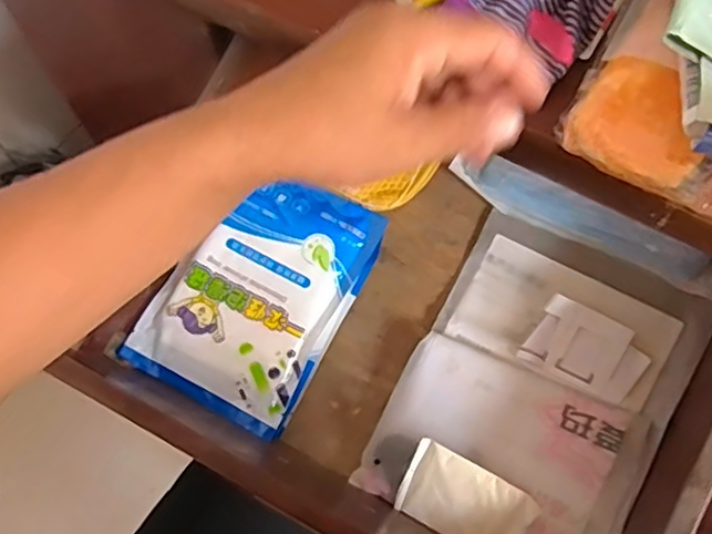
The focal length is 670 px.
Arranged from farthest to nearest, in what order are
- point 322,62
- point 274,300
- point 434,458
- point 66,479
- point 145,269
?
point 66,479, point 274,300, point 434,458, point 145,269, point 322,62

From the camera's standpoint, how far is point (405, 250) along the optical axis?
1.672 ft

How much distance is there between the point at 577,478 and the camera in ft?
1.44

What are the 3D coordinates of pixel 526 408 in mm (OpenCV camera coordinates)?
(119, 98, 453)

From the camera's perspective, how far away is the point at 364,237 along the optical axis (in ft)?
1.61

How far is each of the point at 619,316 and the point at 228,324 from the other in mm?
279

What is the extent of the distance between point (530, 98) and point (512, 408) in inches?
9.50

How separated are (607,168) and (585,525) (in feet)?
0.82

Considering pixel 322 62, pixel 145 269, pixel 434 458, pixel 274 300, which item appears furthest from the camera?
pixel 274 300

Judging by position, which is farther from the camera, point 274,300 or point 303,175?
point 274,300

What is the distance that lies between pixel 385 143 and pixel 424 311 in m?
0.25

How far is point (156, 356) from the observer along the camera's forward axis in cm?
48.5

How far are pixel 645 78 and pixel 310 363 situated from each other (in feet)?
0.93

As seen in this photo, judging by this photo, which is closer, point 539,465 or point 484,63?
point 484,63

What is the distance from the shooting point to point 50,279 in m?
0.28

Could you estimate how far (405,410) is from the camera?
467mm

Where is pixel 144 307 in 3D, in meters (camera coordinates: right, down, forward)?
(-0.153, 0.030, 0.489)

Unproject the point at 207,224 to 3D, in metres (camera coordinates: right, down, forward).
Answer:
(-0.064, -0.018, 0.291)

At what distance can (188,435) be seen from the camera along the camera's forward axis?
38.6 cm

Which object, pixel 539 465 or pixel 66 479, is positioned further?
pixel 66 479

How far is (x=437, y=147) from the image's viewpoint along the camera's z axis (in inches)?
10.72

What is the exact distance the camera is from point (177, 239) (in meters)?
0.29

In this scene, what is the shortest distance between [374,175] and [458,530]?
11.00 inches
